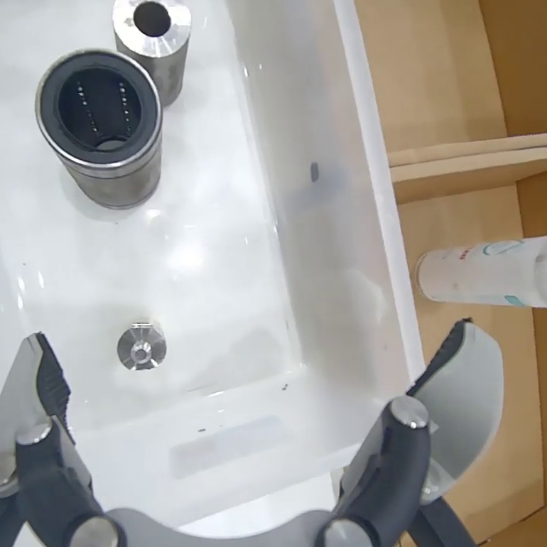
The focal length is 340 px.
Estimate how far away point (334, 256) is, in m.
0.18
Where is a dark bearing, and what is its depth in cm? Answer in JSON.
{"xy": [101, 135], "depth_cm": 19.6}
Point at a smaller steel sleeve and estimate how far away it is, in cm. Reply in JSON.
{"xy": [153, 35], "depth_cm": 16.5}
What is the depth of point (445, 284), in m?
0.23
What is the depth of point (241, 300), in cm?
22.9
